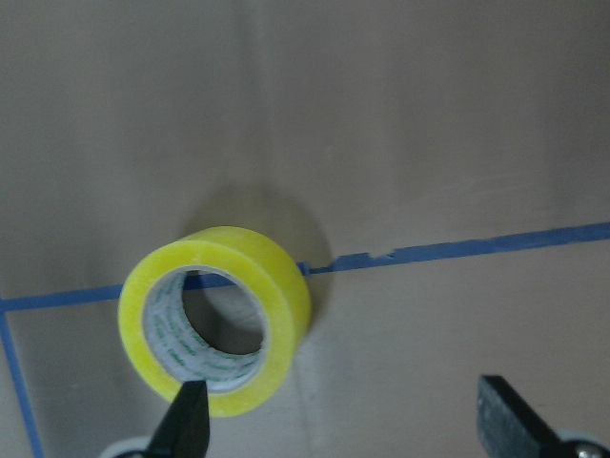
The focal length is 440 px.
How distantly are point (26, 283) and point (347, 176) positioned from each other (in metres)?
0.264

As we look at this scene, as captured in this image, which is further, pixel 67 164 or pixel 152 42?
pixel 67 164

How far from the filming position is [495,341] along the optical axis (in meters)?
0.279

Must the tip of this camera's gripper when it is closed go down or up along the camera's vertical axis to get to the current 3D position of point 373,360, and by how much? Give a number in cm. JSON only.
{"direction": "down", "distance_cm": 3.0}

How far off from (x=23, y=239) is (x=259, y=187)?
7.64 inches

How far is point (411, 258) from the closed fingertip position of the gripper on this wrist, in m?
0.137

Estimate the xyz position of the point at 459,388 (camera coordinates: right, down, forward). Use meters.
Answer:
(0.098, 0.107, 0.289)

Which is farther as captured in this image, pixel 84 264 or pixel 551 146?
pixel 84 264

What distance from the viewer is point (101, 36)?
0.965ft

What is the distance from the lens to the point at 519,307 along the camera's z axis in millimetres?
272

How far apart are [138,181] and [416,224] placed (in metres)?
0.191

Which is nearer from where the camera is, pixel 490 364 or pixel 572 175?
pixel 572 175

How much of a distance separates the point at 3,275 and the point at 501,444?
0.369 m

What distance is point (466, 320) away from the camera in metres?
0.280

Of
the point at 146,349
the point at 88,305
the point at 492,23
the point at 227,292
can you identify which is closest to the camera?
the point at 492,23

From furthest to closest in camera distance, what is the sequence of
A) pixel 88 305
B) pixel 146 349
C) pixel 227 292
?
pixel 88 305 → pixel 227 292 → pixel 146 349

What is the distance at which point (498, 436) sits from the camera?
131mm

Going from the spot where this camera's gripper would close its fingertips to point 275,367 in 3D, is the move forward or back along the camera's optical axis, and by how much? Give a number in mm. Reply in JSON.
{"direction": "forward", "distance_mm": 100}

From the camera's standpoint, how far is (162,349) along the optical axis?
28.3 cm

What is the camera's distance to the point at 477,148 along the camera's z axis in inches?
10.27

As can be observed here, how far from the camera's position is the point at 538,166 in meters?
0.256

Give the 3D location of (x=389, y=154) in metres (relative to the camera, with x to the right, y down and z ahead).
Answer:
(0.048, -0.044, 0.271)

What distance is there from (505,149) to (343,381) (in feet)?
0.601

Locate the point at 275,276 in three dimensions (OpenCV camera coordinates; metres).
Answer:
(-0.020, 0.029, 0.256)

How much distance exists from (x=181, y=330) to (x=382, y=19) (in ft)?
0.787

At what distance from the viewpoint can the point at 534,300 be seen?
0.270 m

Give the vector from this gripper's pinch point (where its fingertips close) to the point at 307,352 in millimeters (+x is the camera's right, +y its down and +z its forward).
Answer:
(-13, 28, 146)
